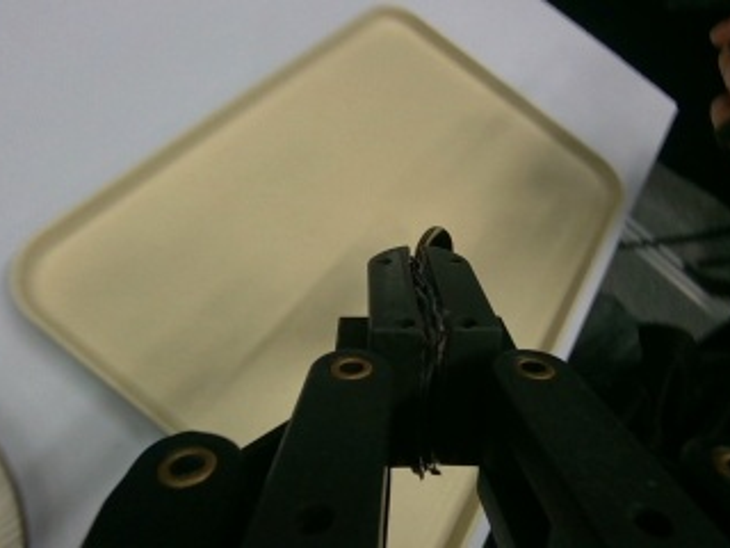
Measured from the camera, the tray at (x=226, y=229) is 29.3 cm away.
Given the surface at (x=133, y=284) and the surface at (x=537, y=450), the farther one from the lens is the surface at (x=133, y=284).
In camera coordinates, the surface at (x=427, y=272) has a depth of 11.1 cm.
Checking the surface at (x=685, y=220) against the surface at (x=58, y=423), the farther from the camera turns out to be the surface at (x=685, y=220).
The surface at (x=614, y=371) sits 39.3 cm from the camera.
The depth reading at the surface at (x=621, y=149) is 46.2 cm.
